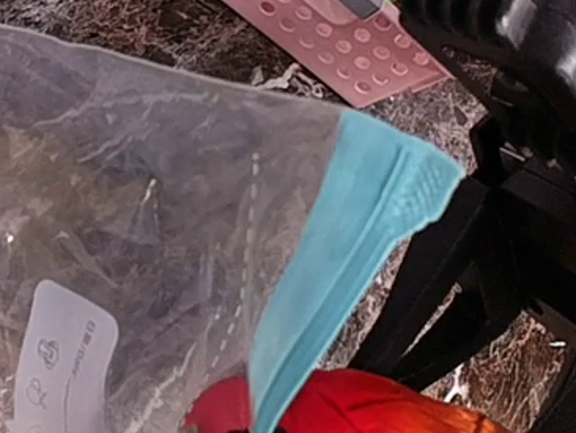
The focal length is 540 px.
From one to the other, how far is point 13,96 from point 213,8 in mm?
129

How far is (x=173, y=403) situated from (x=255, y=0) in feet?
0.688

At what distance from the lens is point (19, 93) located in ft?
0.670

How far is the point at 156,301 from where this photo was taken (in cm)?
23.7

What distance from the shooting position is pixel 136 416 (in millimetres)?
219

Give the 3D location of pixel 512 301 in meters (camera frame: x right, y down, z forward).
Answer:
(0.072, 0.028, 0.163)

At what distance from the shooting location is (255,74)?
0.293m

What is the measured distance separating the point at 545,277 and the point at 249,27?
0.711ft

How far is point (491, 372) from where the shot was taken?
36.7 centimetres

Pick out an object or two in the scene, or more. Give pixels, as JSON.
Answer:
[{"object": "light-blue zipper strip", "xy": [353, 225]}]

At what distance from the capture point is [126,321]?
8.90 inches

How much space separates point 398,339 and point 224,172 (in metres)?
0.157

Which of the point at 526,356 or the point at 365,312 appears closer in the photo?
the point at 365,312

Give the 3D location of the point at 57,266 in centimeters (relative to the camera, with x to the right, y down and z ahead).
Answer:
(-9.5, 2.2, 20.9)

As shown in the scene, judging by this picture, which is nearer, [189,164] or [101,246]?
[101,246]

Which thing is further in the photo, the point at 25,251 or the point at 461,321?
the point at 25,251

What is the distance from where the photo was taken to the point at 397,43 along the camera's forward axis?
263 millimetres

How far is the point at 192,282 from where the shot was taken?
0.254 meters
